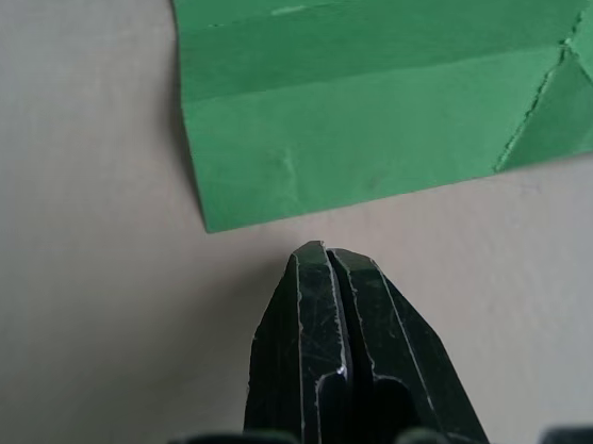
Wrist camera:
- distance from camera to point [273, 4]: 12.9 cm.
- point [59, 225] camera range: 11.3 cm.
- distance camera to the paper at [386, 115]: 11.7 cm.
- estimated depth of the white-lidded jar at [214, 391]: No white-lidded jar in view.
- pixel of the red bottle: Not in frame.
